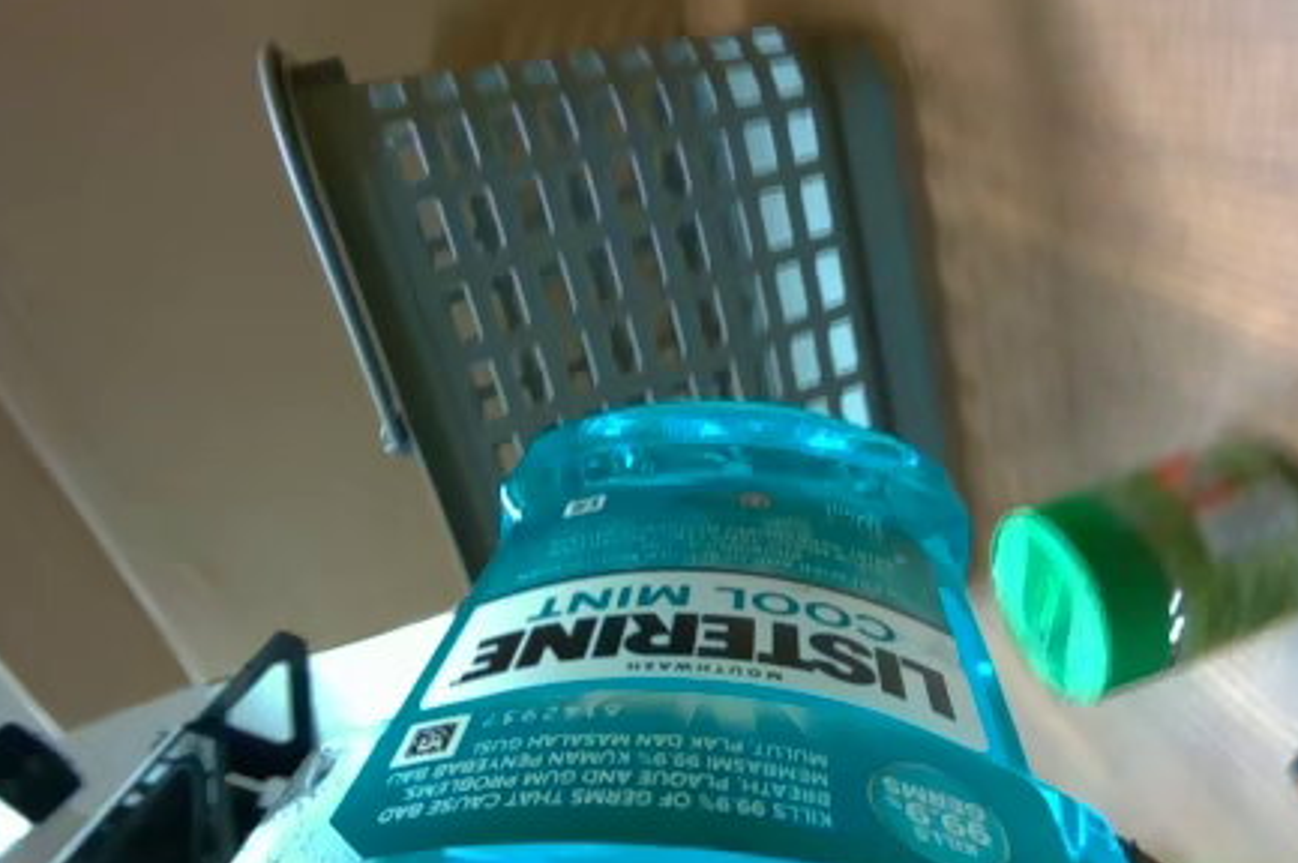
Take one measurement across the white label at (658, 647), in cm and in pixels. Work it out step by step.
Actual size: about 4.7 cm
Opposite edges: (459, 632), (961, 670)
Size in pixels = sqrt((961 - 459)^2 + (670 - 632)^2) = 503 px
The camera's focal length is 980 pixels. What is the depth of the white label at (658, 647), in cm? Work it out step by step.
Distance = focal length * actual size / size in pixels = 980 * 4.7 / 503 = 9.2 cm
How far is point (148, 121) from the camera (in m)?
0.68
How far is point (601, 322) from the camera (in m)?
0.45
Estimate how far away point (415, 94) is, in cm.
41.9
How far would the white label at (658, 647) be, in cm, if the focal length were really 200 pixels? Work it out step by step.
Distance = focal length * actual size / size in pixels = 200 * 4.7 / 503 = 1.9 cm
